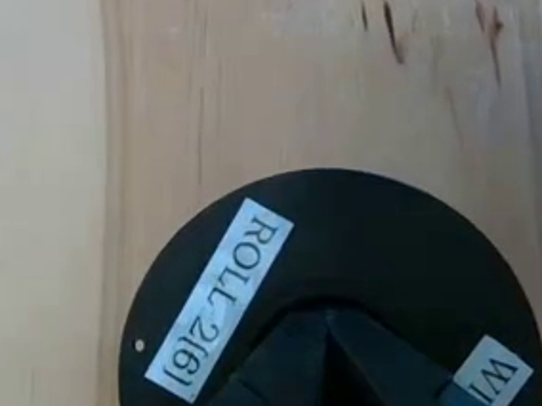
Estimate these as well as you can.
How much distance separates the camera from the point at x=392, y=71 in cm? Format: JSON
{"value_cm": 13.7}
What's the range from the camera to the point at x=250, y=31 in cm? Format: JSON
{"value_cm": 13.9}
How far do you reckon the point at x=250, y=31 is from the point at x=105, y=82 in cm? Format: JSON
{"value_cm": 3.4}
Along the viewing direction, how far away is the point at x=254, y=286 in cm? Format: JSON
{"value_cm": 11.0}
Report the depth value at the point at x=407, y=397. [cm] Format: JSON
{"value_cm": 6.8}
What's nearer the camera in this picture, the point at x=281, y=403 or the point at x=105, y=82? Format: JSON
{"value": "point at x=281, y=403"}
